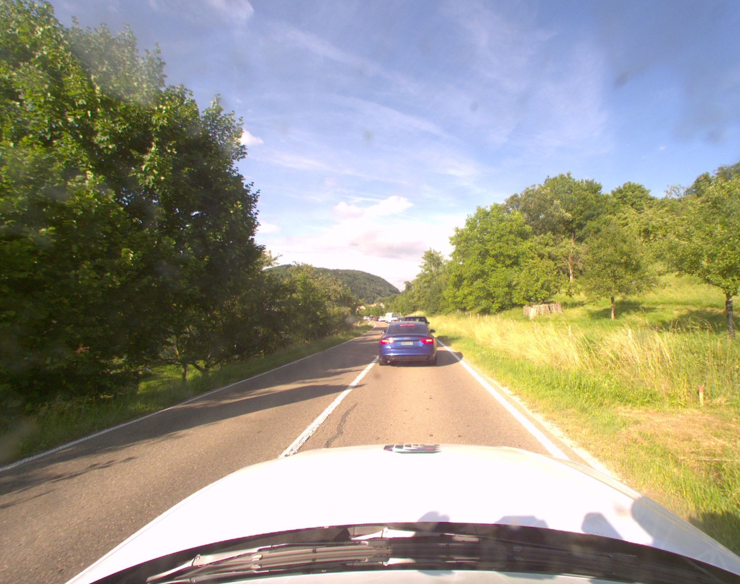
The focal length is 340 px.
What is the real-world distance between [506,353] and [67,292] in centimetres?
1069

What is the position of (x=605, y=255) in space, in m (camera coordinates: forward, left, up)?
(17.54, -12.89, 1.97)

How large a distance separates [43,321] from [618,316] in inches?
904

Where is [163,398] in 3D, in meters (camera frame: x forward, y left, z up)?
(6.66, 3.74, -1.94)

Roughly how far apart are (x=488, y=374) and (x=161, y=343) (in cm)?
825

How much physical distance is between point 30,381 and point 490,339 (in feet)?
48.2

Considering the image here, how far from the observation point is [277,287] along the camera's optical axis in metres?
16.8

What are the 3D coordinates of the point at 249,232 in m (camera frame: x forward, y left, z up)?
(10.51, 3.41, 1.66)

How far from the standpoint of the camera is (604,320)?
57.4 feet

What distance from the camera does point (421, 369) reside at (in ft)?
31.5

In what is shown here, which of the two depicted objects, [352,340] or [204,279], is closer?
[204,279]

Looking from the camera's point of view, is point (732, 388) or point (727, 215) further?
point (727, 215)

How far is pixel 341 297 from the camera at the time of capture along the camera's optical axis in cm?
3760

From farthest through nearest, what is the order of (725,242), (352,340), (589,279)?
(352,340) → (589,279) → (725,242)

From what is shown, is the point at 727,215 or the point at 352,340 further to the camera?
the point at 352,340

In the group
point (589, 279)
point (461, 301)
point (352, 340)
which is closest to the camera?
point (589, 279)

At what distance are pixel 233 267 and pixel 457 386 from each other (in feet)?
22.8

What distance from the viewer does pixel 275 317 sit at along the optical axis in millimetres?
14756

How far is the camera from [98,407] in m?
5.91

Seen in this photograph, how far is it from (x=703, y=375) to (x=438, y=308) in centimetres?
5416

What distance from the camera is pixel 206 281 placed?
32.6ft

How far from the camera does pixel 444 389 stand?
6.79 metres

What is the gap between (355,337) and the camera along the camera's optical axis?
26696mm
